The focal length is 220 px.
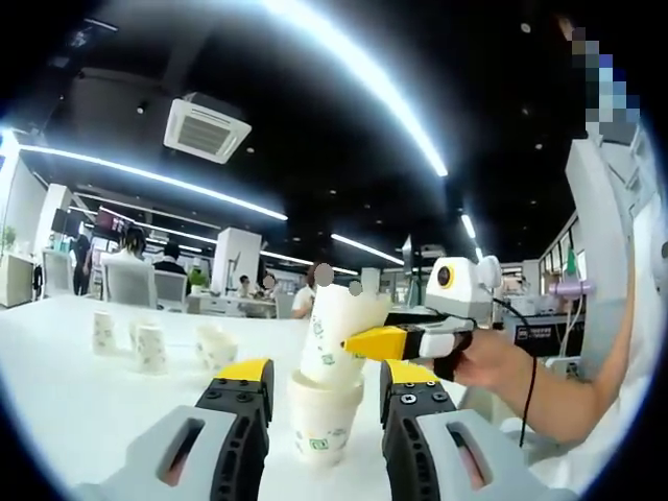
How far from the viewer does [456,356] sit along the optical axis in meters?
0.215

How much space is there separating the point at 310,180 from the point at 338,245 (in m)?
2.439

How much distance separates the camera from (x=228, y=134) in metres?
1.878

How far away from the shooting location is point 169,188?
10.811 feet

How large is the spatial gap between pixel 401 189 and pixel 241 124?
2409 millimetres

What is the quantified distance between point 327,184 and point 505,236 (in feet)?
13.901

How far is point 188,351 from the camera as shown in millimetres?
426

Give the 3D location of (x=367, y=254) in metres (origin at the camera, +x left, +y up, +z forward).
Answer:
(-0.900, 0.189, 5.537)

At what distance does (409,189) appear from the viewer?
3.101m

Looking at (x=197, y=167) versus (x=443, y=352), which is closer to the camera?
(x=443, y=352)

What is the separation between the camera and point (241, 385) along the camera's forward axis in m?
0.078

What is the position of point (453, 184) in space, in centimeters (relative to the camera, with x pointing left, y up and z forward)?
(-178.9, 114.2, 276.8)

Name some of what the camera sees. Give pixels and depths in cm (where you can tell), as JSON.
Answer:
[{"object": "white table", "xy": [74, 398]}, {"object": "white paper cup", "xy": [325, 426], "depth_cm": 14.8}]

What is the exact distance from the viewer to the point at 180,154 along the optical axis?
237.5 centimetres

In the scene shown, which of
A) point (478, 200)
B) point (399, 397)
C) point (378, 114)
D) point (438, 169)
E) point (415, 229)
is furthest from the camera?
point (415, 229)

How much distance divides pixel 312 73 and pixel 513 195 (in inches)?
134.18

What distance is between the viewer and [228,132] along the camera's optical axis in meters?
1.842

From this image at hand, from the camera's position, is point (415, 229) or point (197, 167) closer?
point (197, 167)
